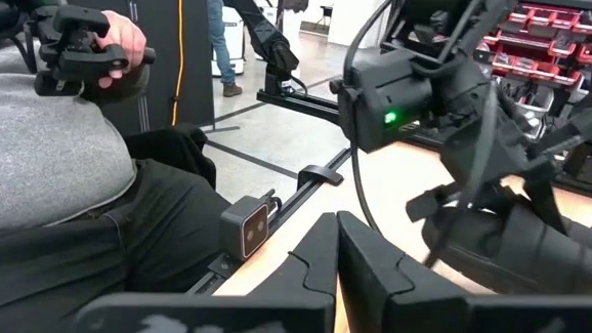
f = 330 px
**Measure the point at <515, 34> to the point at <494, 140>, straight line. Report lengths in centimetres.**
197.6 cm

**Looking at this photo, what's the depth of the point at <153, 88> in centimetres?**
187.9 cm

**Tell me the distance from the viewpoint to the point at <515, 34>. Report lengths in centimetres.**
176.0 cm

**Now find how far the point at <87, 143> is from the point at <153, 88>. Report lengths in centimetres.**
146.8 cm

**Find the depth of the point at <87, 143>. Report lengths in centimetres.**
54.4 cm

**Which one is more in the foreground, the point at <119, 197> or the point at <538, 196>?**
the point at <538, 196>

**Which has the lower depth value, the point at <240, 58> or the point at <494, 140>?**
the point at <494, 140>

